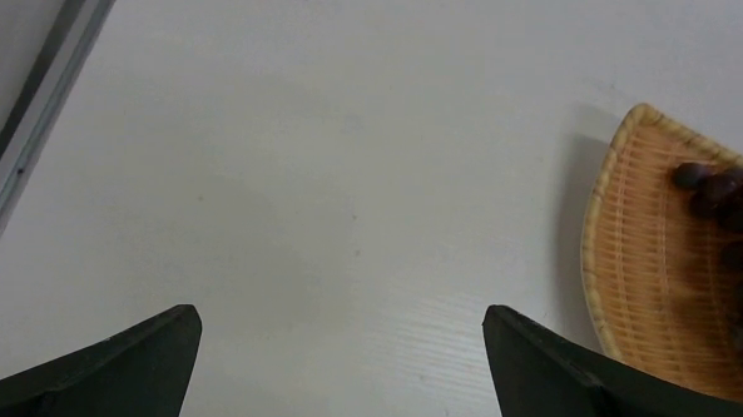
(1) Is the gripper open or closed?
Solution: Open
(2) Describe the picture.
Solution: A woven basket holding dark round items, possibly grapes, sits at the right of a pale surface, with two black gripper fingers at the bottom.
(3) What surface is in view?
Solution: A plain whitish tabletop
(4) On which side, left or right, of the fingers is the bowl at (647, 269)?
Solution: right
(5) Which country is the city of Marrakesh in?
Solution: Morocco
